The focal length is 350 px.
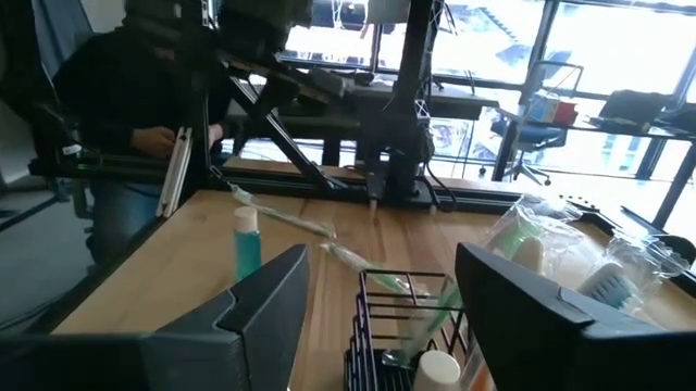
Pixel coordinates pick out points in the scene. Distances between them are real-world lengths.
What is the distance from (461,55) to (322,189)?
3223mm

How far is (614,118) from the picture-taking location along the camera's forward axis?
2.330 m

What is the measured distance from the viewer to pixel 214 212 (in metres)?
0.540

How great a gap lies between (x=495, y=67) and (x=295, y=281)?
3.754 metres

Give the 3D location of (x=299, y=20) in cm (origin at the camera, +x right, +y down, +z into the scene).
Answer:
(-4.7, -14.8, 29.7)

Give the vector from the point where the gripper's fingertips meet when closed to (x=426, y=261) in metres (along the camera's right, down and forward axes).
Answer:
(0.088, 0.072, 0.374)

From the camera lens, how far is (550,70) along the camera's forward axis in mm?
3221

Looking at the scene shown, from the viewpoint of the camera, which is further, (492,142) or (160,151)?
(492,142)

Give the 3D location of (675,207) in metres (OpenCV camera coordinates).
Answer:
(2.545, 0.104, 2.768)

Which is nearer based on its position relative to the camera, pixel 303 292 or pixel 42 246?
pixel 303 292

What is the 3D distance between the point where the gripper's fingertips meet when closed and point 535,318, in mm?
49

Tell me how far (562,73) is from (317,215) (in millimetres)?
3487

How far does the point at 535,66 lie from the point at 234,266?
358.3 centimetres

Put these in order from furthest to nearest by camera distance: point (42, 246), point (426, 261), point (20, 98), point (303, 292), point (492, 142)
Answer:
1. point (492, 142)
2. point (42, 246)
3. point (20, 98)
4. point (426, 261)
5. point (303, 292)

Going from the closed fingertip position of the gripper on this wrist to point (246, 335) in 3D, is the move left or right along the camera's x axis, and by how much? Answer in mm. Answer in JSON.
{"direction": "left", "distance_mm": 29}

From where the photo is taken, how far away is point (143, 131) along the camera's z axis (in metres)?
1.137

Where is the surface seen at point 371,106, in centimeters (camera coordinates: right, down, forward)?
(4.3, -23.7, 94.5)

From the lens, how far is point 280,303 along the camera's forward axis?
75 millimetres

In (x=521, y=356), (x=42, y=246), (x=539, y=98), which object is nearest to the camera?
(x=521, y=356)

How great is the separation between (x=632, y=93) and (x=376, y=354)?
2.854m

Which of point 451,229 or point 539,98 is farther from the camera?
point 539,98

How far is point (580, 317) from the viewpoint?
0.200 ft

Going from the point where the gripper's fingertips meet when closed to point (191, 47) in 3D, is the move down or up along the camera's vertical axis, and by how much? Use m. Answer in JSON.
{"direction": "up", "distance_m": 0.240}

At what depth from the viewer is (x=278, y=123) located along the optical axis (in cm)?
61.4

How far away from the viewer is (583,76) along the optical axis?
3259 millimetres

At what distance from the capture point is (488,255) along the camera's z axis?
0.094 m

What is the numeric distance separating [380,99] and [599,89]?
332.1 centimetres
